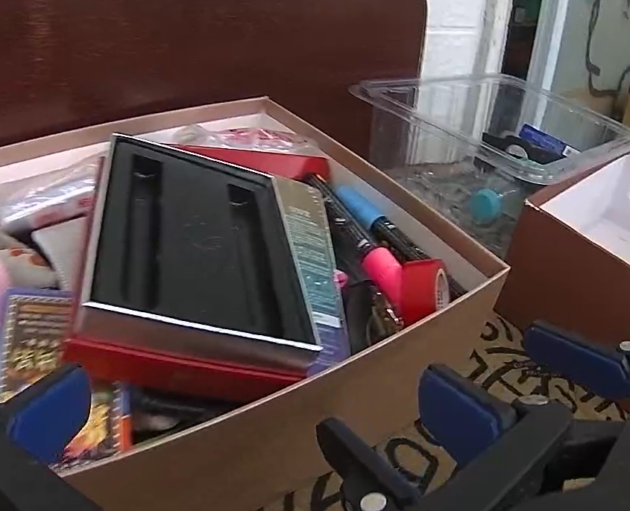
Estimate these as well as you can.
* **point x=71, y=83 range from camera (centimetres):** 36.1
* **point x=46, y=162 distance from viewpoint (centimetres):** 35.5
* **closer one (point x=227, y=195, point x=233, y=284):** point x=233, y=284
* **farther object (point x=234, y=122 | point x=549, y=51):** point x=549, y=51
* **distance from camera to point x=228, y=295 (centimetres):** 22.1
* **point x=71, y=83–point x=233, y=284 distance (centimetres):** 23.7
